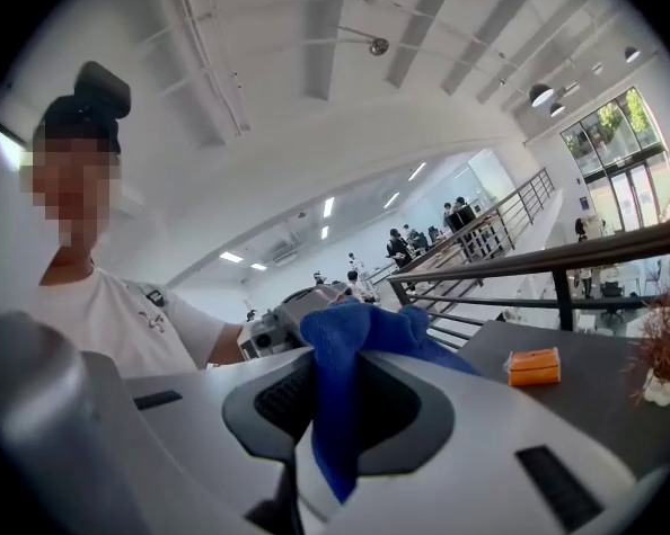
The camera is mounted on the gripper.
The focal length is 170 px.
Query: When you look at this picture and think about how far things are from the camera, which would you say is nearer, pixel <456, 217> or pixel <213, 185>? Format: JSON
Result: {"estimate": "pixel <213, 185>"}
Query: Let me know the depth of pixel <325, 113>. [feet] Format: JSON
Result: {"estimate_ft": 6.3}
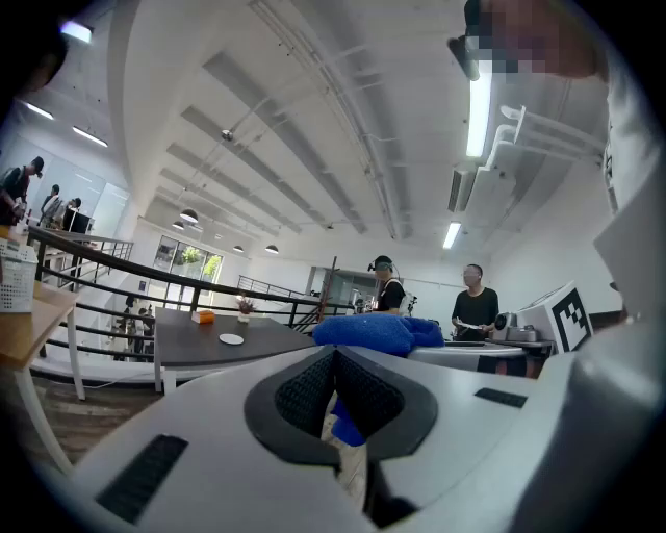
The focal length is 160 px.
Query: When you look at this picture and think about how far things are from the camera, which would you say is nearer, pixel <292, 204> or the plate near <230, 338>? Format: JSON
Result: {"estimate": "plate near <230, 338>"}
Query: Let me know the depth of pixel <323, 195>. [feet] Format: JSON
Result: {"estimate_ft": 13.3}
